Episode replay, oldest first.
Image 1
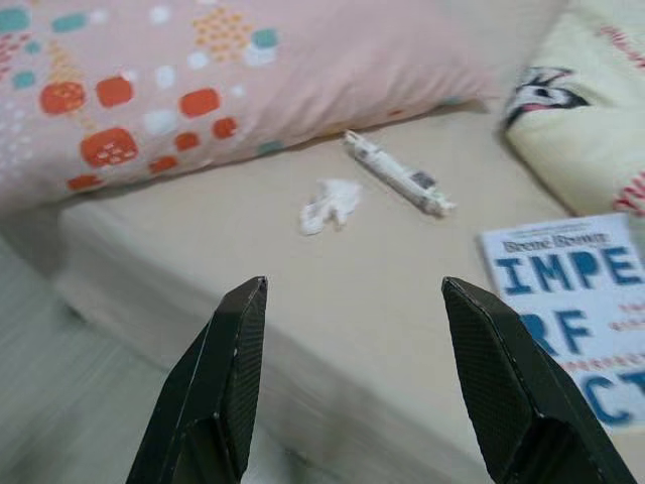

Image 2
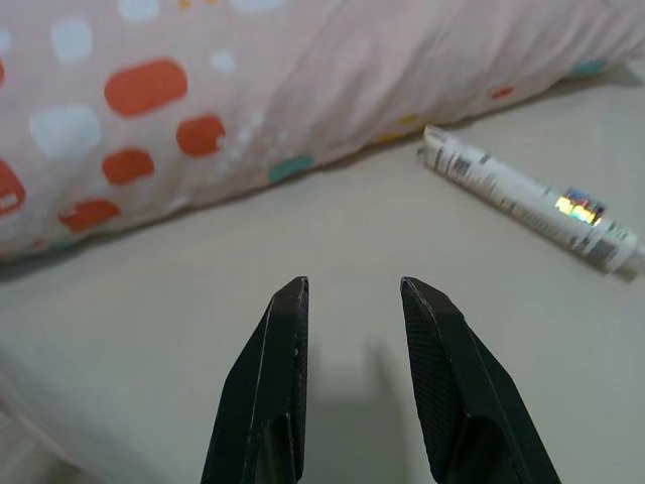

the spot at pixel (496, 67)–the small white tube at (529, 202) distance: 9.4 centimeters
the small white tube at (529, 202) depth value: 23.3 centimeters
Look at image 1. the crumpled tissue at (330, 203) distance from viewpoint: 42.1 centimeters
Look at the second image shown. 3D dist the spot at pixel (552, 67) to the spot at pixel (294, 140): 19.3 centimeters
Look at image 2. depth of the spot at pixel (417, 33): 23.6 centimeters
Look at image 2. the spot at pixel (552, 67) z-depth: 28.2 centimeters
